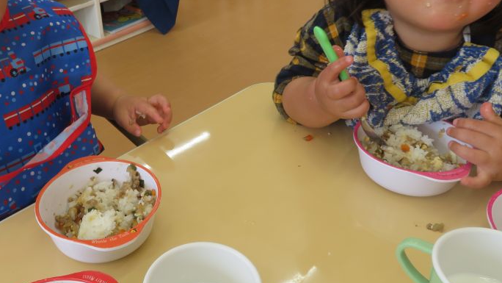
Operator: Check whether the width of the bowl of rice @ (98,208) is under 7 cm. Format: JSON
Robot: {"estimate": false}
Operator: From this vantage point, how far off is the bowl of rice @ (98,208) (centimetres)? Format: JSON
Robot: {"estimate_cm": 62.9}
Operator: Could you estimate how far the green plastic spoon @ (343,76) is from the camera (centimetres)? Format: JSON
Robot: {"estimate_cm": 68.5}
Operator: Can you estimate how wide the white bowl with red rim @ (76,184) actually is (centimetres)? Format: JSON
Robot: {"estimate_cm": 10.9}
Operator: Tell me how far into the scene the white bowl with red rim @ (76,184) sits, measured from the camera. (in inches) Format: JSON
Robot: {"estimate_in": 25.7}
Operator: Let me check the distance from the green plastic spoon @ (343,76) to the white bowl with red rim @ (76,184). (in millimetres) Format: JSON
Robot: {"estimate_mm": 282}
